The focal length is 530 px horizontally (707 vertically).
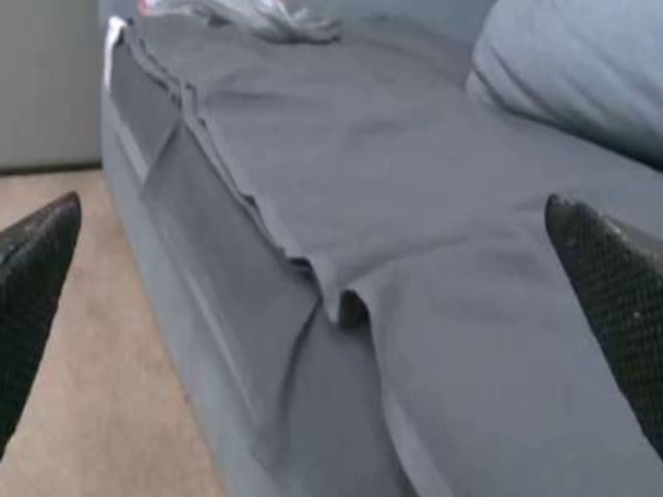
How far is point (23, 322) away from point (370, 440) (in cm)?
21.3

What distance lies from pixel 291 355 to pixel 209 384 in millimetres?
295

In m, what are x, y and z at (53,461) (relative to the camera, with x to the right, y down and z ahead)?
(-0.326, 0.189, 0.602)

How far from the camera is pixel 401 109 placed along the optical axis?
59.1cm

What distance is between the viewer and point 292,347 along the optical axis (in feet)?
1.09

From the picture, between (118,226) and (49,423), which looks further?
(118,226)

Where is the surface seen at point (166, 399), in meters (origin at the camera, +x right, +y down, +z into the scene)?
(-0.231, 0.158, 0.732)

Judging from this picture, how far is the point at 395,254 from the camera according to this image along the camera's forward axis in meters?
0.31

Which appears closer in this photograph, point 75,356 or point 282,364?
point 282,364

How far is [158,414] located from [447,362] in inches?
21.58

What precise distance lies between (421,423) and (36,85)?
1243 mm

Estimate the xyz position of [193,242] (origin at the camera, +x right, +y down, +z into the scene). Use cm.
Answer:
(-12.8, -0.4, 48.2)

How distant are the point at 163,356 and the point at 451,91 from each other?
51.7cm

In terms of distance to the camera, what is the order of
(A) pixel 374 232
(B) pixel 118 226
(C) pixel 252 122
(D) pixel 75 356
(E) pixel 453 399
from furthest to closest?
(B) pixel 118 226 > (D) pixel 75 356 > (C) pixel 252 122 > (A) pixel 374 232 > (E) pixel 453 399

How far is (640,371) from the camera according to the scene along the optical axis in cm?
10.2

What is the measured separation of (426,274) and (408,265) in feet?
0.03

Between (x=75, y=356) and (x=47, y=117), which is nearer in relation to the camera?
(x=75, y=356)

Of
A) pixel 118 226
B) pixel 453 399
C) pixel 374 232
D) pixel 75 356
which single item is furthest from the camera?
pixel 118 226

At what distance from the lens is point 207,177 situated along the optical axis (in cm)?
45.9

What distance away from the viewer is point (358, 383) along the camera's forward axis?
0.29 meters

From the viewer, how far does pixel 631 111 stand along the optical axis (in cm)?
60.6

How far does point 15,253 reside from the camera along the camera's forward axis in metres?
0.09

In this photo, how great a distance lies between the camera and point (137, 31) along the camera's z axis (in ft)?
2.47
